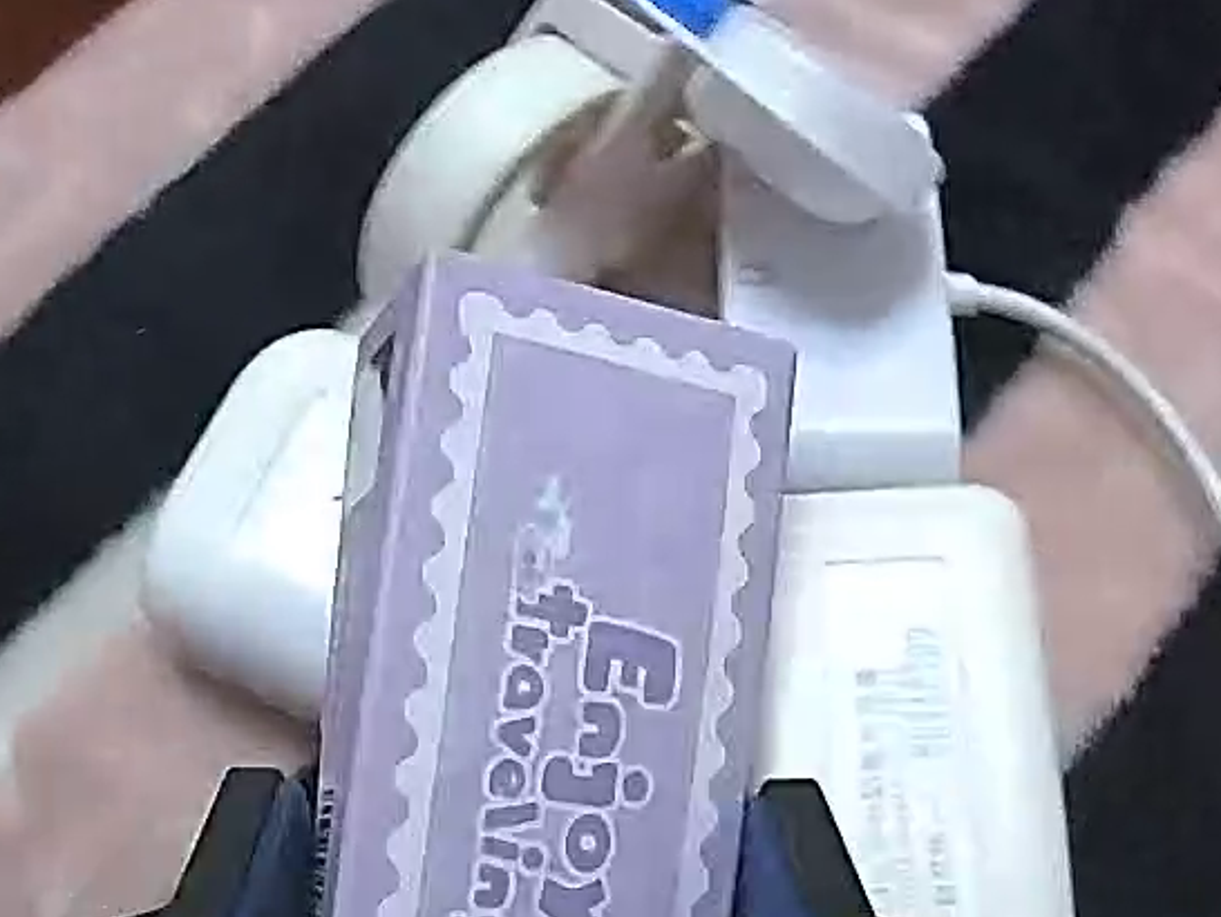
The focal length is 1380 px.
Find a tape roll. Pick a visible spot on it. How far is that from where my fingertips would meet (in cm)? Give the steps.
Where the fingertips would meet: pixel (508, 845), depth ~ 12.9 cm
Tape roll: pixel (497, 126), depth ~ 13.9 cm
Ahead = object depth - fingertip depth = 13.9 - 12.9 = 1.0 cm
Right of the fingertips ~ -0.1 cm
Down from the fingertips ~ -7.1 cm
Straight-line distance = sqrt(ahead**2 + right**2 + down**2) = sqrt(1.0**2 + (-0.1)**2 + (-7.1)**2) = 7.2 cm
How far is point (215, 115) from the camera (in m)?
0.18
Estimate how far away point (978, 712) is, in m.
0.13
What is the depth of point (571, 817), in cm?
10.9
